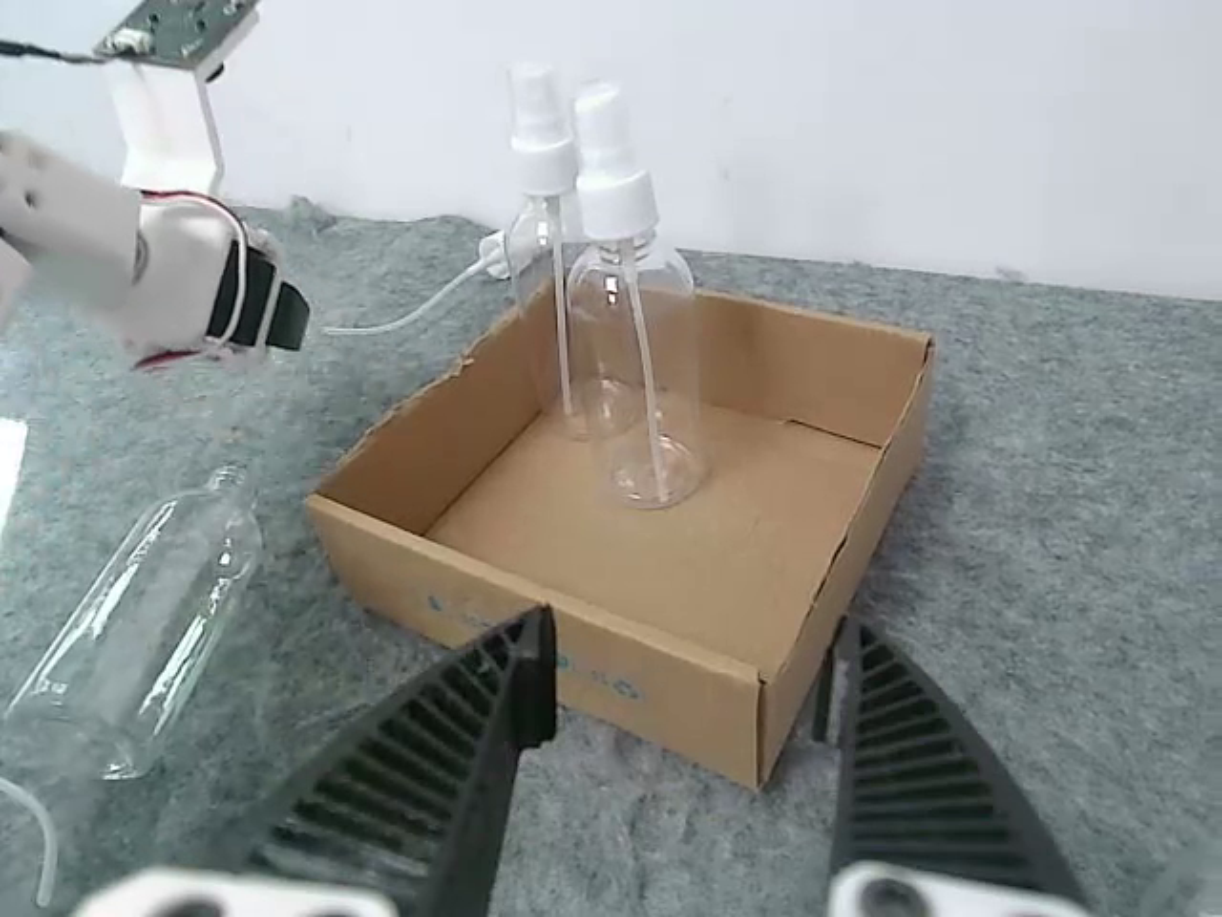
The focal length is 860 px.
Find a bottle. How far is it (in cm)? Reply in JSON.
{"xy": [631, 281], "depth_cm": 34.5}
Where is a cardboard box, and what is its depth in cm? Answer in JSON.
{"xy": [464, 514], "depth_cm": 41.7}
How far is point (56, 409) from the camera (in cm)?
51.5
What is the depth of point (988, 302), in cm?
49.8
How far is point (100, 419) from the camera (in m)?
0.501
